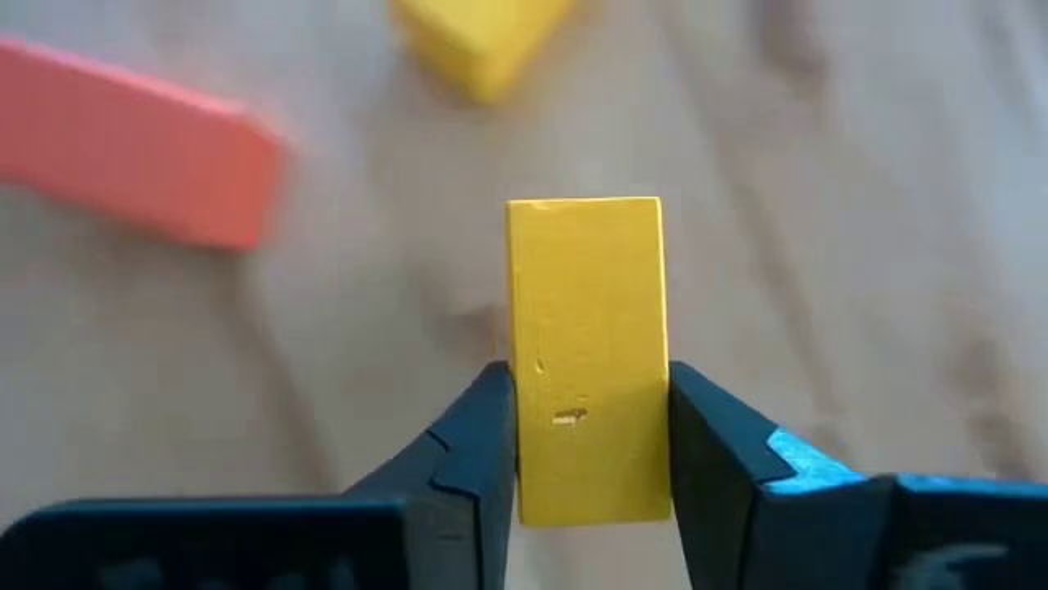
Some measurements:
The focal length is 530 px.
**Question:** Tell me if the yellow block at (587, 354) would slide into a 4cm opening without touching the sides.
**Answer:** Yes.

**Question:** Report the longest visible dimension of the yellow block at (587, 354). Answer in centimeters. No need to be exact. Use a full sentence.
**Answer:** Along its longest axis, the yellow block at (587, 354) measures 6cm.

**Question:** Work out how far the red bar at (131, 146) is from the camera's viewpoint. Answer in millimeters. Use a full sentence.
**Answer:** The depth of the red bar at (131, 146) is 106mm.

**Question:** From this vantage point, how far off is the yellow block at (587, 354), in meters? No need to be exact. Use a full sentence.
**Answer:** The yellow block at (587, 354) has a depth from the camera of 0.09m.

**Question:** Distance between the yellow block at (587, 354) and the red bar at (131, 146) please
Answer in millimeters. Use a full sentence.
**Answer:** The 3D distance between the yellow block at (587, 354) and the red bar at (131, 146) comes to 100mm.

